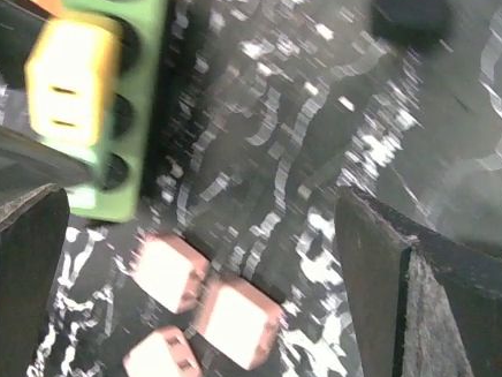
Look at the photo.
Moving the strip which way, left or right, would make it less off-centre in the picture?
right
To tow the yellow plug closer to the centre of the photo, which side of it should the rope be tied to, right or left?
right
